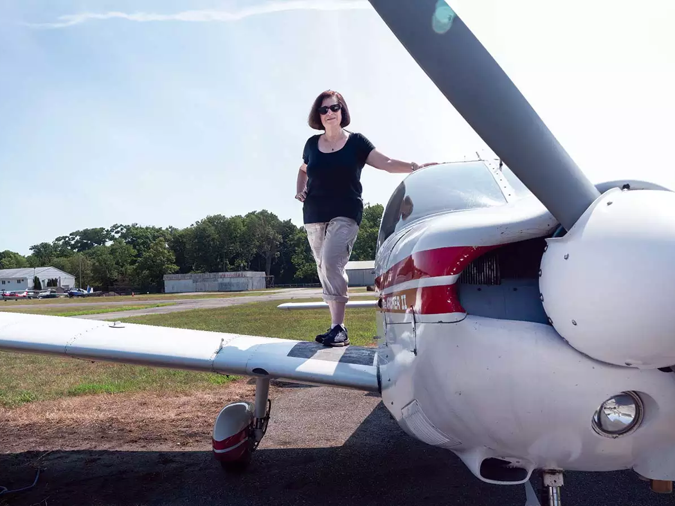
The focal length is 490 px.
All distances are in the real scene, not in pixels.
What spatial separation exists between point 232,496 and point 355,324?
10.3 metres

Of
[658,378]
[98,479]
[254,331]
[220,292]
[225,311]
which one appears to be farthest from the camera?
[220,292]

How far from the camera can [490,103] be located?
171 cm

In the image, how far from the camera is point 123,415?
18.0 feet

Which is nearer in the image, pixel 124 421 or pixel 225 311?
pixel 124 421

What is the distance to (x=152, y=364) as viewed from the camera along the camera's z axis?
3872 millimetres

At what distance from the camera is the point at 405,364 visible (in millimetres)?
2224

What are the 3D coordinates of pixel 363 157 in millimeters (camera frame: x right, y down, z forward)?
(205, -739, 3791)

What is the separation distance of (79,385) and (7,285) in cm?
8996

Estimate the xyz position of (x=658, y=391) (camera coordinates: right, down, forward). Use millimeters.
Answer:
(1052, 454, 1574)

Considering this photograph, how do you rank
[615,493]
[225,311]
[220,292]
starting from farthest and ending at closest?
1. [220,292]
2. [225,311]
3. [615,493]

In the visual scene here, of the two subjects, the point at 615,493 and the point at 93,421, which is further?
the point at 93,421

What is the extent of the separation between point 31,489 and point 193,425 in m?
1.70

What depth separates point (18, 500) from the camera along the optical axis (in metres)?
3.36

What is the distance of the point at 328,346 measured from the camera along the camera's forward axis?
3910mm

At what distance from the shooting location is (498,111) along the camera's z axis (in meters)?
1.70

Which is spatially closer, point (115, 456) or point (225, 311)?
point (115, 456)

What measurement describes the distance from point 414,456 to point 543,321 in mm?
2802

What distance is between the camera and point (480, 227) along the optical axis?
1776mm

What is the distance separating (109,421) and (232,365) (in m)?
2.46

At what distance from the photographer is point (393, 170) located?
3.72 m

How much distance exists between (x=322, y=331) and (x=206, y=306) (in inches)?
623

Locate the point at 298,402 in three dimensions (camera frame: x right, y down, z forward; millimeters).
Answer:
(-479, 1846, 6071)
